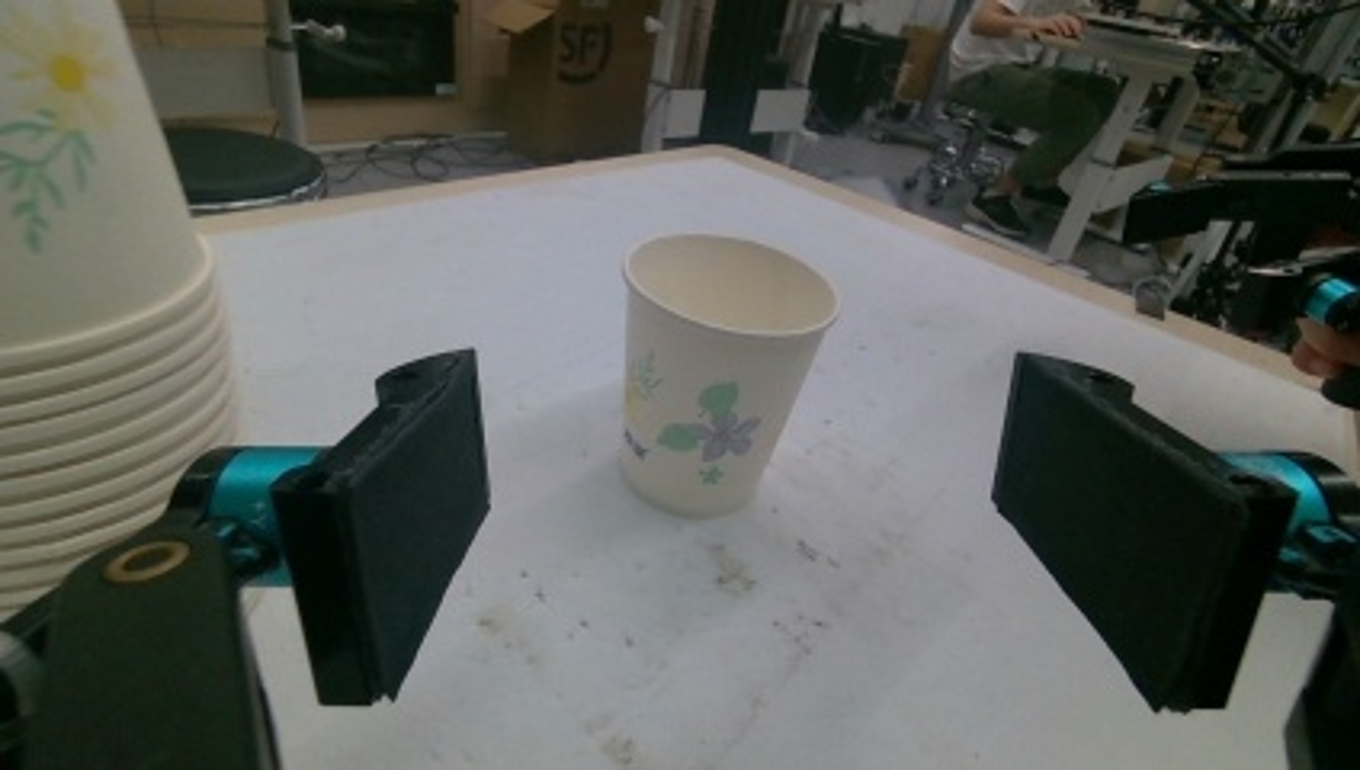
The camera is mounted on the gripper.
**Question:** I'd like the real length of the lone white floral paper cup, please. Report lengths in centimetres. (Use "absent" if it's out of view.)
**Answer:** 9.7

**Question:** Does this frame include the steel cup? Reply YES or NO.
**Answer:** NO

